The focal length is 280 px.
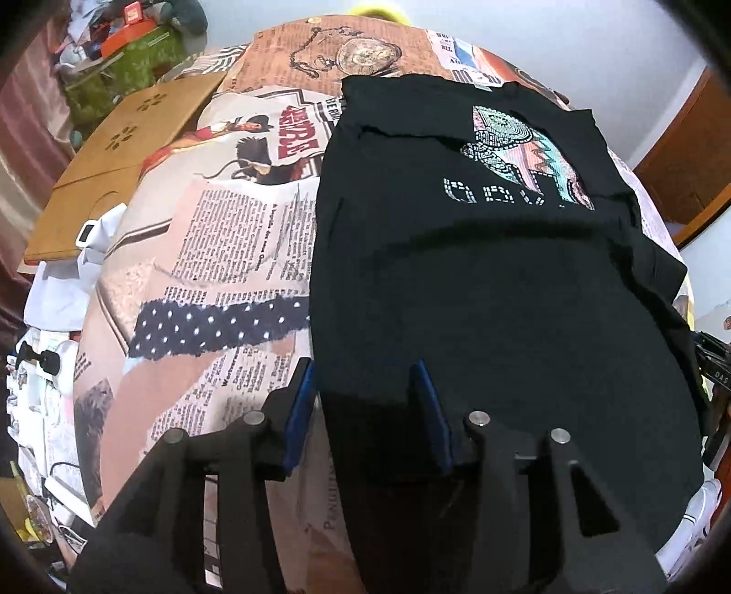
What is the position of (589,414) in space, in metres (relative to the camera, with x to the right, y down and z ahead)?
(0.131, 0.071, 0.116)

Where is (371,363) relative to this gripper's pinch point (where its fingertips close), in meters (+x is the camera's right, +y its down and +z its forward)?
(0.002, -0.002, 0.002)

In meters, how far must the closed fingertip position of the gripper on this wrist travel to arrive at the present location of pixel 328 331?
0.027

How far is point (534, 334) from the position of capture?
142mm

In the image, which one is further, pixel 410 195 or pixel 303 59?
pixel 303 59

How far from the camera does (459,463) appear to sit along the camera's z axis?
0.063 meters

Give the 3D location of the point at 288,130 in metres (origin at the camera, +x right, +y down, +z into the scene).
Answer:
(-0.083, -0.170, 0.249)

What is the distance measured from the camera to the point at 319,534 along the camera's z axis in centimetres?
8.2

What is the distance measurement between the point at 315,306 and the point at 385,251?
0.053m

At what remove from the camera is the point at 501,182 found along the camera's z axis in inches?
8.01

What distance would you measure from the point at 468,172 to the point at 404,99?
0.456ft

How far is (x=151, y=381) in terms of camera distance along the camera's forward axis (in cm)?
12.8

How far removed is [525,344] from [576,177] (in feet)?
0.802

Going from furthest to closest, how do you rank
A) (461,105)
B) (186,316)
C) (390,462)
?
1. (461,105)
2. (186,316)
3. (390,462)

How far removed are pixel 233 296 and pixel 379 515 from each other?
5.80 inches

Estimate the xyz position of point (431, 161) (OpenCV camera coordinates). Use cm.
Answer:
(5.2, -11.0, 20.9)

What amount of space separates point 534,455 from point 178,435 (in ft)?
0.347

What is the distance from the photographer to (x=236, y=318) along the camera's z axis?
0.155 m

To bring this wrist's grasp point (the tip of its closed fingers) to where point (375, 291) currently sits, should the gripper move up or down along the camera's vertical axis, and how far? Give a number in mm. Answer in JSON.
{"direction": "up", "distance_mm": 36}

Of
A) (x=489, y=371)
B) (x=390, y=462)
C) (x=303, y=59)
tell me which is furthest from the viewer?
(x=303, y=59)

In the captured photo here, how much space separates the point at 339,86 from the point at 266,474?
0.531 m

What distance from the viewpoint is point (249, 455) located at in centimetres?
6.1

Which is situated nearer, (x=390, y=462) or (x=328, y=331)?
(x=390, y=462)

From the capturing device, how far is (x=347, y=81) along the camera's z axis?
0.310 meters

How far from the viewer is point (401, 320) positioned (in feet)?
0.480

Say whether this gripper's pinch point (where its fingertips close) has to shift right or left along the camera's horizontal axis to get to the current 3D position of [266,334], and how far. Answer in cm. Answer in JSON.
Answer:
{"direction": "left", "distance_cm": 5.5}
